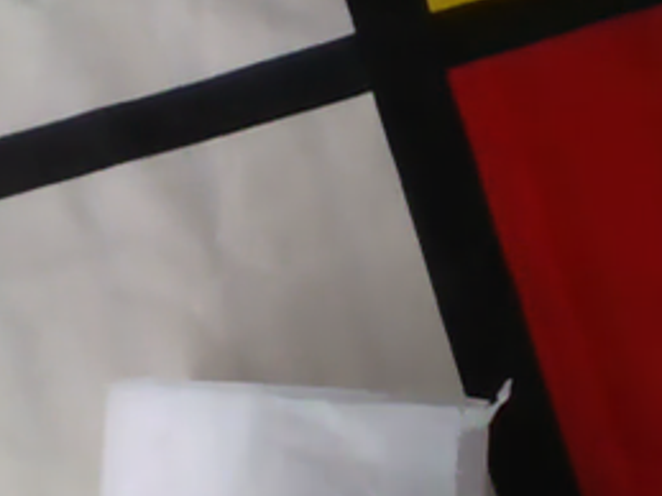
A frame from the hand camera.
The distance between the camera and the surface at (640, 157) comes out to 402 mm.
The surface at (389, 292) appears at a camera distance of 393 mm.
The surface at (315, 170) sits 398 mm from the camera.
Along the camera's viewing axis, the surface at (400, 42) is 405 mm out.
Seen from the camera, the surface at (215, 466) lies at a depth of 281 mm.
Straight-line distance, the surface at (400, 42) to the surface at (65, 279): 141 mm.
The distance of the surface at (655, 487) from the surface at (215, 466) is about 175 mm.
